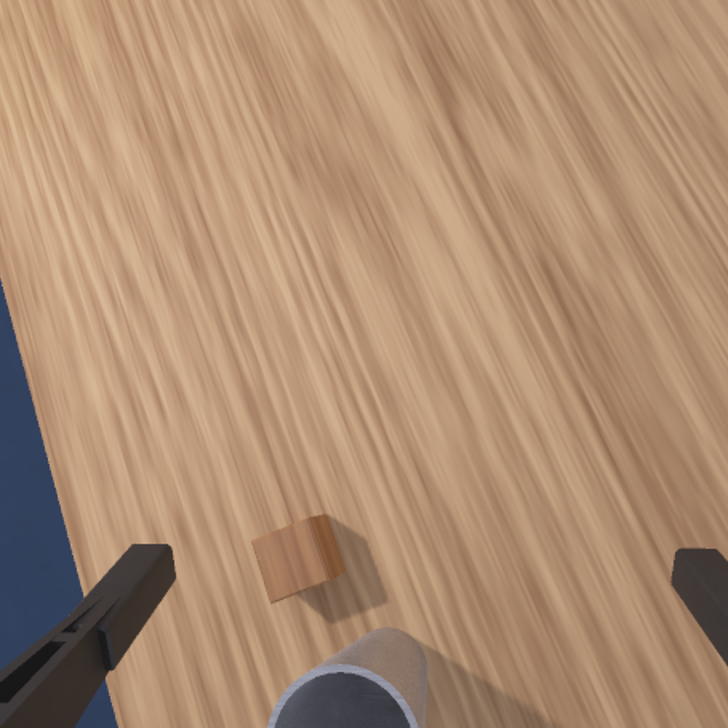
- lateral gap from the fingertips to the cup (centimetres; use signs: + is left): 3.5
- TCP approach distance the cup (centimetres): 13.6
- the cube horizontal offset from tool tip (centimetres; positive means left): 6.6
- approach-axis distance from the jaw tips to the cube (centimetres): 15.8
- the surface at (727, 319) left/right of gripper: right
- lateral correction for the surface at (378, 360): left
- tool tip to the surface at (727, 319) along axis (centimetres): 22.1
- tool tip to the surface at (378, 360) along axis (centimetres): 23.7
